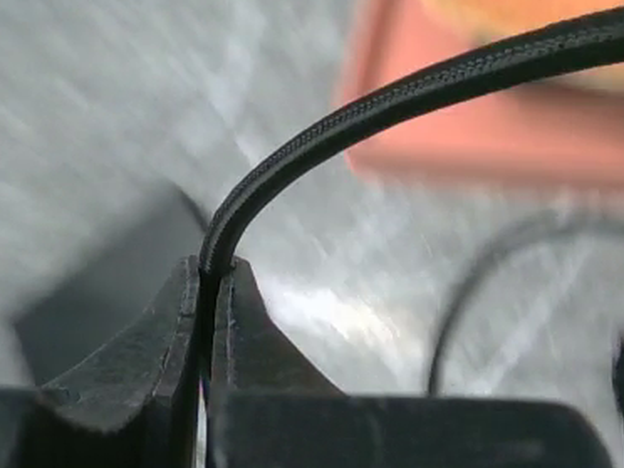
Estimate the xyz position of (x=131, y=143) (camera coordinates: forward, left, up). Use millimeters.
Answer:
(494, 139, 70)

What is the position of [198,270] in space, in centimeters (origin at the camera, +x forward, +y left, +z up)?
(12.9, 2.2, -0.7)

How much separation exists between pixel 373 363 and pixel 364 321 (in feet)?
0.082

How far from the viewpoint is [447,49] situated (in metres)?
0.419

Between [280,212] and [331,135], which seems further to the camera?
[280,212]

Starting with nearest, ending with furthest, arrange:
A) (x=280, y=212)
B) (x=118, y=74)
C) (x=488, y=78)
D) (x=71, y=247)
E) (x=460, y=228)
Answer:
(x=488, y=78) → (x=460, y=228) → (x=280, y=212) → (x=71, y=247) → (x=118, y=74)

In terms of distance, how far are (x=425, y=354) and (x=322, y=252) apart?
0.288 ft

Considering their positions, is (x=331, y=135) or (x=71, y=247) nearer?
(x=331, y=135)

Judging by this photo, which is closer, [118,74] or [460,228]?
[460,228]

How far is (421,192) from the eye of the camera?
415 millimetres

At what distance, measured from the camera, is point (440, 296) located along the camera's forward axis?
394mm

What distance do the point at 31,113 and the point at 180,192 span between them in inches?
7.17

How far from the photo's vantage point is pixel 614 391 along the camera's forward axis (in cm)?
35.6

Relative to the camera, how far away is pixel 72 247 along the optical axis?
483 millimetres

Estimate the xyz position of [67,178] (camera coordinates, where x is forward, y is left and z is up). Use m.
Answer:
(0.504, 0.193, 0.044)

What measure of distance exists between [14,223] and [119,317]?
153mm

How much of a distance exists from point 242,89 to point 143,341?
402 millimetres

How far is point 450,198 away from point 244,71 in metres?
0.180

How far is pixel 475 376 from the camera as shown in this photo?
0.378m

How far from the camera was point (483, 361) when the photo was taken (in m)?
0.378

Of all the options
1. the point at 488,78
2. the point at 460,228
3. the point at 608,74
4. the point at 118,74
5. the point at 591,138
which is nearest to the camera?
the point at 488,78

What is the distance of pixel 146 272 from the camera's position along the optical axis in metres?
0.429

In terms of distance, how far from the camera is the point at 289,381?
0.081 meters
